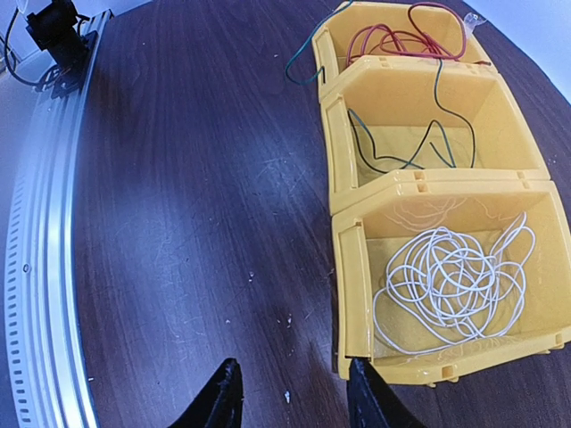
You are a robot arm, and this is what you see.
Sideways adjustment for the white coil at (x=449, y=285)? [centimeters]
12.8 right
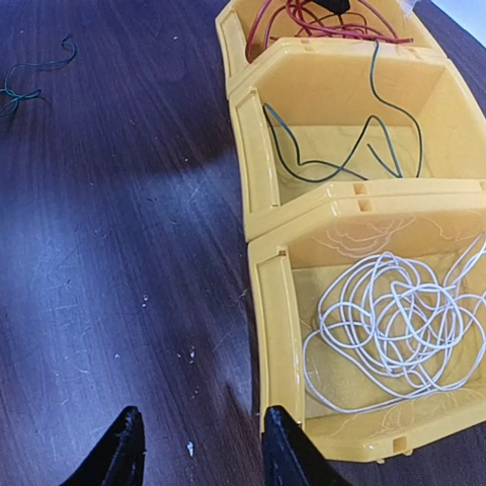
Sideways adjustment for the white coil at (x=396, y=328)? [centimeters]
12.8 right
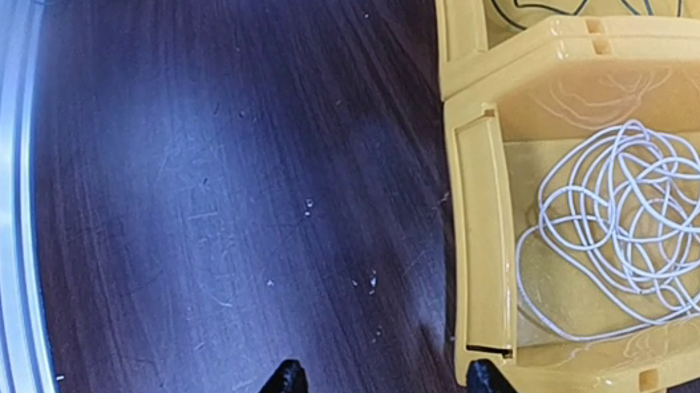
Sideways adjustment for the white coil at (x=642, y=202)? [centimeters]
12.2 right
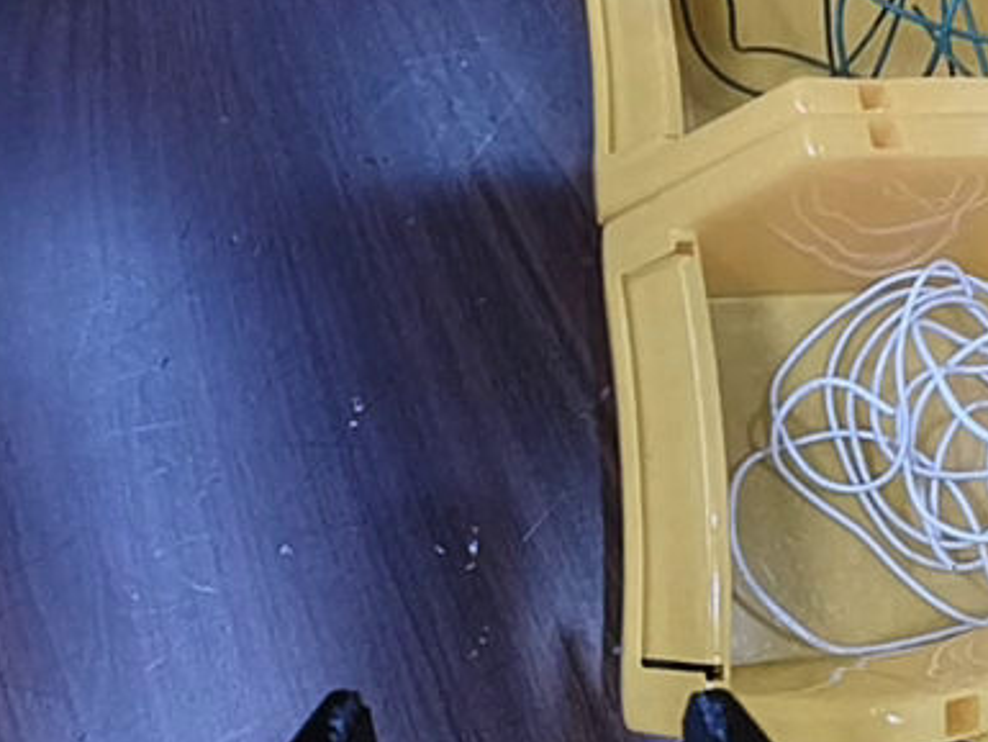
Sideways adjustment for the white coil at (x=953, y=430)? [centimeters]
11.0 right
